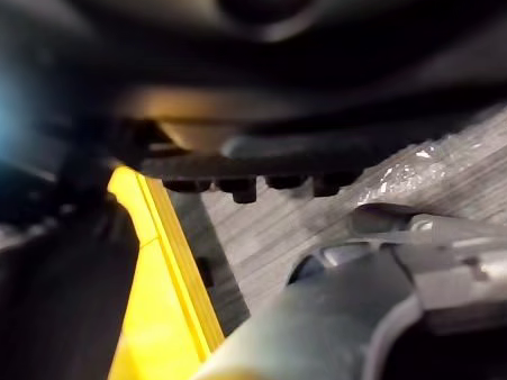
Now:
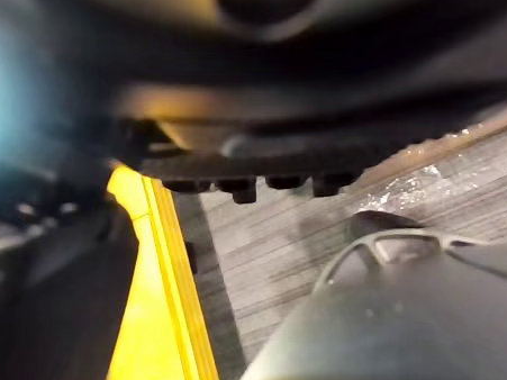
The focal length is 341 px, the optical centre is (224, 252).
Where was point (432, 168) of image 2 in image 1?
[423, 152]
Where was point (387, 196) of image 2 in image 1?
[384, 186]
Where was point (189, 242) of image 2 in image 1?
[201, 257]
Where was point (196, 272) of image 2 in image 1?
[211, 285]
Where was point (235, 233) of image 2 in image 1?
[244, 242]
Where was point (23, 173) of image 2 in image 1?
on the gripper
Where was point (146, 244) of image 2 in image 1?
[159, 266]
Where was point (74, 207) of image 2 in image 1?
on the gripper
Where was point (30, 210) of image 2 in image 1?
on the gripper
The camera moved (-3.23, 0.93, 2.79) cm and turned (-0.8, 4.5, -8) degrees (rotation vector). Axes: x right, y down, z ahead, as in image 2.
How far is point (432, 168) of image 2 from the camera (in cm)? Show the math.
Match in image 1: (423, 152)
Lens distortion: small
Corrected for the turn = (423, 152) rotated by (0.8, -4.5, 8) degrees = (401, 177)
Parallax in x = 401 - 432 = -31 px
Pixels from centre = 401 - 224 = 177 px
Depth = (focal length · move right - pixels from centre · move ahead) / parallax = (341 · (-3.23) - 177 · 2.79) / (-31) = (-1101.43 - 493.83) / (-31) = -1595.26 / (-31) = 51.5 cm
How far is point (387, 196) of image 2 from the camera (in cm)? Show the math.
Match in image 1: (384, 186)
Lens distortion: small
Corrected for the turn = (384, 186) rotated by (0.8, -4.5, 8) degrees = (360, 204)
Parallax in x = 360 - 387 = -27 px
Pixels from centre = 360 - 224 = 136 px
Depth = (focal length · move right - pixels from centre · move ahead) / parallax = (341 · (-3.23) - 136 · 2.79) / (-27) = (-1101.43 - 379.44) / (-27) = -1480.87 / (-27) = 54.8 cm
